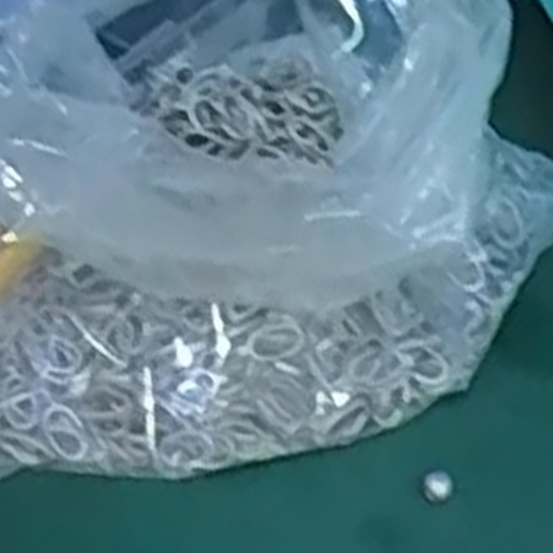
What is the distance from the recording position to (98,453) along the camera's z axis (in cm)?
34.9

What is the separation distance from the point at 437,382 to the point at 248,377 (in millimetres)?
52

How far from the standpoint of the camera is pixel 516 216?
38.7 cm

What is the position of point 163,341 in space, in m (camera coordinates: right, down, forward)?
(-0.030, 0.017, 0.350)

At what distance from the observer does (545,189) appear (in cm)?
40.1

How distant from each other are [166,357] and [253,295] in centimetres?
2.9

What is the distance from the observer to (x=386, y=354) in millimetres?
352

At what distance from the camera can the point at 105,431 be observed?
0.348 m

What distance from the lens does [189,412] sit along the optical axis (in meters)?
0.348

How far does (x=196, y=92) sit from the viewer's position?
37.6 centimetres

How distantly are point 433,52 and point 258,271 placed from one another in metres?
0.072

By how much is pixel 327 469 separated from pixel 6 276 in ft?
0.352

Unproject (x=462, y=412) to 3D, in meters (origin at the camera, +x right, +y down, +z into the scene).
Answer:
(0.051, 0.037, 0.357)

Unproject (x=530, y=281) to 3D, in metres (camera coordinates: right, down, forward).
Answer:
(0.074, 0.002, 0.384)

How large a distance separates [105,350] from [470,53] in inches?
4.81

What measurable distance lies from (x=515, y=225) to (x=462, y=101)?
0.269 feet

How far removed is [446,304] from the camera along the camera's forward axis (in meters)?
0.364

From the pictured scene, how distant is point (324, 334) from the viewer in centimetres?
35.1
